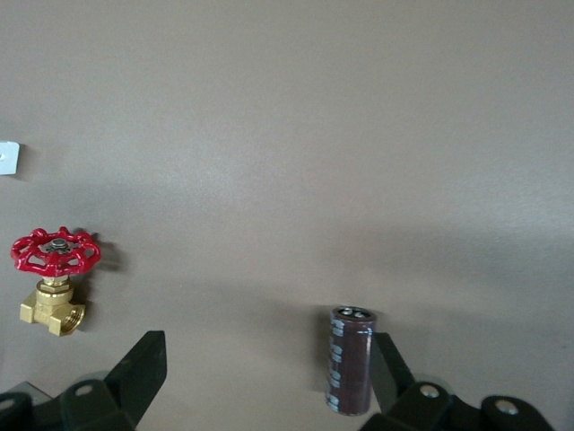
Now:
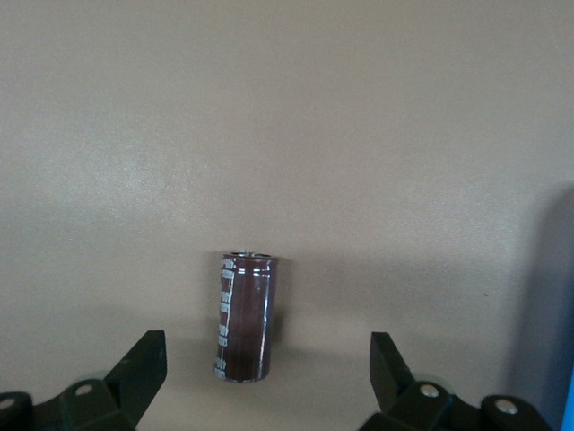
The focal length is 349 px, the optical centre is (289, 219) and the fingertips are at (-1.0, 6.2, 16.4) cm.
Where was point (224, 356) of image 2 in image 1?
[337, 394]
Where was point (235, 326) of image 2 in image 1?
[345, 372]
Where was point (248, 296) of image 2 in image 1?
[355, 350]
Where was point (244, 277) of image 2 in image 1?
[351, 334]
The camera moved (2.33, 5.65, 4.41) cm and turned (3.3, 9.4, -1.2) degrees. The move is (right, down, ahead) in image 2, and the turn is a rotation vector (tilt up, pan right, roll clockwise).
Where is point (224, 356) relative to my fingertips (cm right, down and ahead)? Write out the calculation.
Match in image 1: (337, 394)
Lens distortion: small
With the camera's turn undone = (337, 394) rotated by (-3.3, -9.4, 1.2) degrees = (276, 419)
Shift in y = 419 − 356 = 63 px
Pixels from centre = 419 − 219 = 200 px
Depth = (focal length × move down − pixels from centre × move ahead) ÷ shift = (349 × 5.65 − 200 × 4.41) ÷ 63 = (1971.85 − 882) ÷ 63 = 1089.85 ÷ 63 = 17.3 cm
Right of the camera = (x − centre x) × depth ÷ focal length = (224 − 289) × 17.3 ÷ 349 = -3.2 cm
Down from the camera = (y − centre y) × depth ÷ focal length = (356 − 219) × 17.3 ÷ 349 = 6.8 cm
Offset = (right, down, depth) − fingertips = (-3.2, 6.8, 17.3) − (-1.0, 6.2, 16.4) = (-2.2, 0.6, 0.9) cm
Would closing now pinch that exact spot? maybe
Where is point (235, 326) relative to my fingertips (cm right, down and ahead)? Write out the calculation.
Match in image 1: (345, 372)
Lens distortion: small
With the camera's turn undone = (345, 372) rotated by (-3.3, -9.4, 1.2) degrees = (285, 395)
Shift in y = 395 − 326 = 69 px
Pixels from centre = 395 − 219 = 176 px
Depth = (focal length × move down − pixels from centre × move ahead) ÷ shift = (349 × 5.65 − 176 × 4.41) ÷ 69 = (1971.85 − 776.16) ÷ 69 = 1195.69 ÷ 69 = 17.3 cm
Right of the camera = (x − centre x) × depth ÷ focal length = (235 − 289) × 17.3 ÷ 349 = -2.7 cm
Down from the camera = (y − centre y) × depth ÷ focal length = (326 − 219) × 17.3 ÷ 349 = 5.3 cm
Offset = (right, down, depth) − fingertips = (-2.7, 5.3, 17.3) − (-1.0, 6.2, 16.4) = (-1.7, -0.9, 0.9) cm
Would closing now pinch that exact spot? maybe
